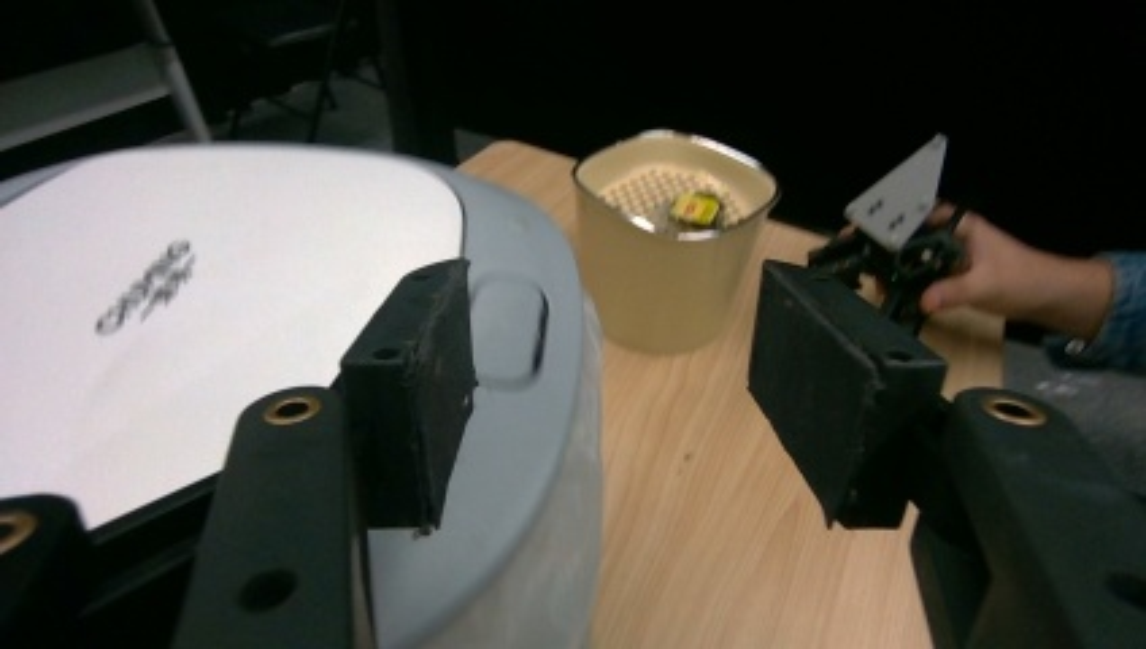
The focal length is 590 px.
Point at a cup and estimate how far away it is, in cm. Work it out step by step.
Pixel: (679, 196)
Endpoints: (612, 340), (695, 137)
Size in pixels = sqrt((695 - 612)^2 + (340 - 137)^2) = 219 px
Physical size ≈ 18.8 cm
Distance from the camera = focal length * physical size / size in pixels = 590 * 18.8 / 219 = 50.6 cm
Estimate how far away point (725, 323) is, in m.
0.529
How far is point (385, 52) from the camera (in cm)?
152.5
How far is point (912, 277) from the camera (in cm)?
44.9
